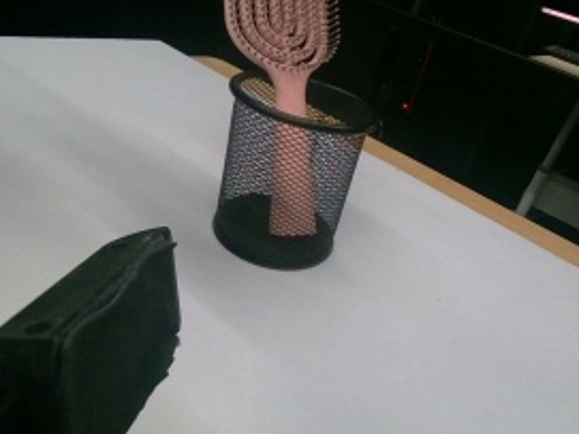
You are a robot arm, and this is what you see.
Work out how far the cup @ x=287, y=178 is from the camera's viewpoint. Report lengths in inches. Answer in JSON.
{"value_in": 10.3}
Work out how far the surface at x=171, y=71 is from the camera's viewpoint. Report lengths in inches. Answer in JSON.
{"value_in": 22.4}
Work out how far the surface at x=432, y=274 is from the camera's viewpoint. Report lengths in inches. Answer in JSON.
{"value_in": 12.7}
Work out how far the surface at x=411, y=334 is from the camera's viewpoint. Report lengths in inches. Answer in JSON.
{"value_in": 10.4}
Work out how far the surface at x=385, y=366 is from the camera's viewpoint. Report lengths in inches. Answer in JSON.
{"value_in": 9.5}
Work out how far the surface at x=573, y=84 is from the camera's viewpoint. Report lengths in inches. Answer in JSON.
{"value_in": 37.9}
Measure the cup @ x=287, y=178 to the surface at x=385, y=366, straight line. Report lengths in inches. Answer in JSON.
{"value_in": 4.5}
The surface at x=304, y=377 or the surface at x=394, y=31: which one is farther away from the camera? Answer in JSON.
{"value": "surface at x=394, y=31"}
